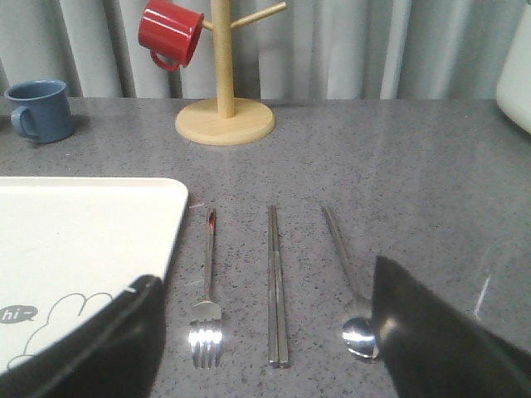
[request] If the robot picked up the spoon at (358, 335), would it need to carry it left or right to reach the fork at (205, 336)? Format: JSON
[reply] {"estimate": "left"}
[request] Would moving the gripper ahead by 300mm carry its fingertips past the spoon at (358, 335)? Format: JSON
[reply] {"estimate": true}
